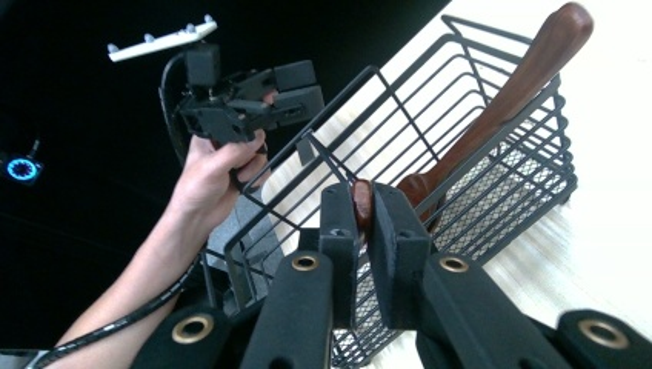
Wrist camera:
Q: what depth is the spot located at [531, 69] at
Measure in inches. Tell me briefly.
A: It's about 5.1 inches away.
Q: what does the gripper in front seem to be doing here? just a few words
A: gripping a brown wooden item at the basket
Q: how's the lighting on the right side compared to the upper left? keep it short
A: bright right, very dark upper left
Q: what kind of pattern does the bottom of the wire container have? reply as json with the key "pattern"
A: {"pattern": "fine mesh"}
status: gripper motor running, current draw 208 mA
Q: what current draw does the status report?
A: the status reports a current draw of 208 mA.
